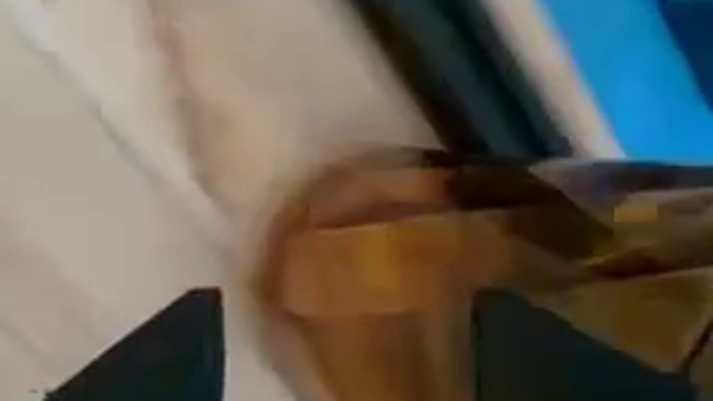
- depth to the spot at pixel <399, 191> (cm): 17.5
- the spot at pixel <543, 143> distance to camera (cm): 21.4
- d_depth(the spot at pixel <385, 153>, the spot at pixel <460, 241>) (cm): 4.5
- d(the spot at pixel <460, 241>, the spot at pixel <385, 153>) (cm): 5.0
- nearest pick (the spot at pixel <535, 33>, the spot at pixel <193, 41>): spot at pixel <193, 41>
